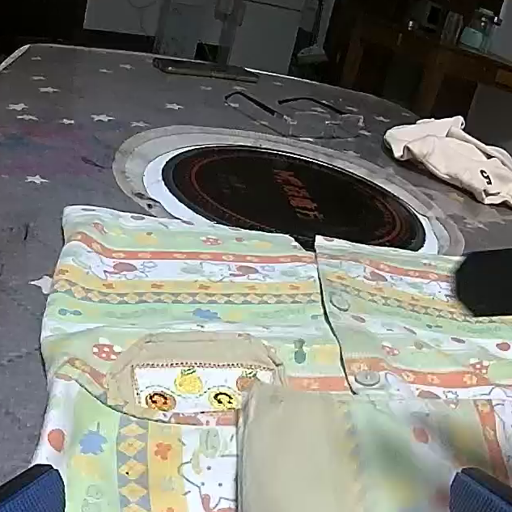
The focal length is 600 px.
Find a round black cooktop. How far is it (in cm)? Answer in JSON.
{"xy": [256, 188], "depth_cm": 52.9}
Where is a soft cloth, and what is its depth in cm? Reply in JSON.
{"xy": [441, 145], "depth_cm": 67.5}
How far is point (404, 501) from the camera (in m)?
0.208
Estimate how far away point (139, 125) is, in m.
0.600
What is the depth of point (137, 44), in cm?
442.9
